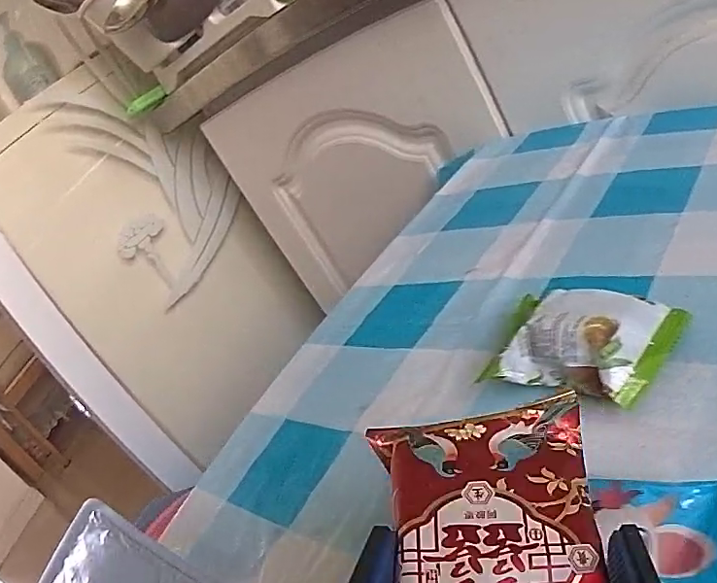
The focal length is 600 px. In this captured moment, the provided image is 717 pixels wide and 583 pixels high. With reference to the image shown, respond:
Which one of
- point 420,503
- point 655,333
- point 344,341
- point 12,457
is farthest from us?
point 12,457

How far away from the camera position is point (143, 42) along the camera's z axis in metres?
0.612

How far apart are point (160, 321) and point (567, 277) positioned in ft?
2.064

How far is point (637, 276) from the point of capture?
253 millimetres

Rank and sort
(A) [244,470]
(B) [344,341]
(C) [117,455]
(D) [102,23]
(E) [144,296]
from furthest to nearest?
(C) [117,455]
(E) [144,296]
(D) [102,23]
(B) [344,341]
(A) [244,470]

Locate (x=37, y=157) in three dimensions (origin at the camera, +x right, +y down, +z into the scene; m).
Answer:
(-0.422, -0.183, 0.683)

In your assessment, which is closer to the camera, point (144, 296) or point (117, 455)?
point (144, 296)

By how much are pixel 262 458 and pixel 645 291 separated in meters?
0.204

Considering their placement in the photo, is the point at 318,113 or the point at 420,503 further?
the point at 318,113

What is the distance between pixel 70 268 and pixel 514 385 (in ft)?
2.113

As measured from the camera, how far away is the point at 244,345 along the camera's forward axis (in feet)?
2.855

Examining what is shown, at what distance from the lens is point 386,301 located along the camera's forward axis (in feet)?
1.185

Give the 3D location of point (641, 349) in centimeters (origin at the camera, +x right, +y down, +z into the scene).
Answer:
(9.9, 1.9, 19.4)

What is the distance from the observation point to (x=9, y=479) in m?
2.195

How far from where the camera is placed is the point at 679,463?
0.165 meters

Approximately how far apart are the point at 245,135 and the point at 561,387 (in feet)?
1.895

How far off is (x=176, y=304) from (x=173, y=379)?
0.100 metres

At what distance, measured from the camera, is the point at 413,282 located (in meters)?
0.364

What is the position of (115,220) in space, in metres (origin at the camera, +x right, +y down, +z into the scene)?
(-0.328, -0.103, 0.753)

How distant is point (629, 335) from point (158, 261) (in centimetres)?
70.4

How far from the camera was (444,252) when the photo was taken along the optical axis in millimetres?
375

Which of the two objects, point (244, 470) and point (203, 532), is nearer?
point (203, 532)

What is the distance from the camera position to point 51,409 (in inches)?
100.52
